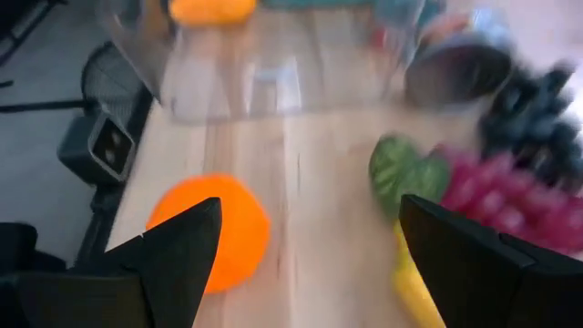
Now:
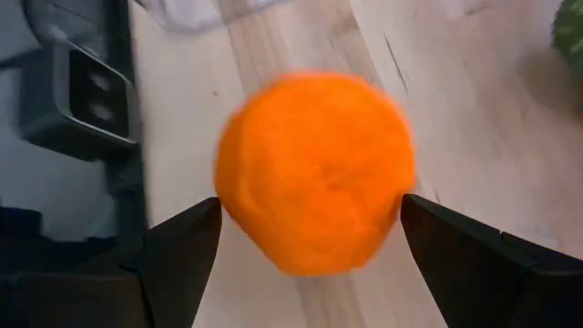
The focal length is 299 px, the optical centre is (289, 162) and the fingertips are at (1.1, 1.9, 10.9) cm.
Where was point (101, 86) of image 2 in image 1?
[116, 142]
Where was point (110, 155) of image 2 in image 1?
[102, 184]
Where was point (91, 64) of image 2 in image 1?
[115, 129]
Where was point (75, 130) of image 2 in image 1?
[91, 163]
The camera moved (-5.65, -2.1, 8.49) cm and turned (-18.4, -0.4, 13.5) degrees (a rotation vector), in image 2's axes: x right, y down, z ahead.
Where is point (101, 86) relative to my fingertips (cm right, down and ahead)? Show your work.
Match in image 1: (116, 142)
Lens distortion: small
Without the rotation = (116, 142) rotated by (18.4, 0.4, -13.5) degrees = (98, 86)
Parallax in x = 98 − 101 = -3 px, too small to triangulate
Depth by eye ≈ 15.2 cm
Right of the camera = (x − centre x) × depth / focal length = (101 − 289) × 15.2 / 299 = -9.6 cm
Down from the camera = (y − centre y) × depth / focal length = (86 − 162) × 15.2 / 299 = -3.9 cm
Offset = (right, down, depth) − fingertips = (-9.6, -3.9, 15.2) − (1.1, 1.9, 10.9) = (-10.7, -5.8, 4.3) cm
Between the fingers? no
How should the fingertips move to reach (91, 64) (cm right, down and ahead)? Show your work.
Match in image 1: (115, 129)
Lens distortion: small
Without the rotation = (115, 129) rotated by (18.4, 0.4, -13.5) degrees = (91, 72)
Parallax in y = 72 − 64 = 8 px, too small to triangulate
Depth by eye ≈ 15.0 cm
Right of the camera ≈ -10.1 cm
Down from the camera ≈ -5.0 cm
Offset = (right, down, depth) − fingertips = (-10.1, -5.0, 15.0) − (1.1, 1.9, 10.9) = (-11.2, -6.9, 4.1) cm
Between the fingers? no
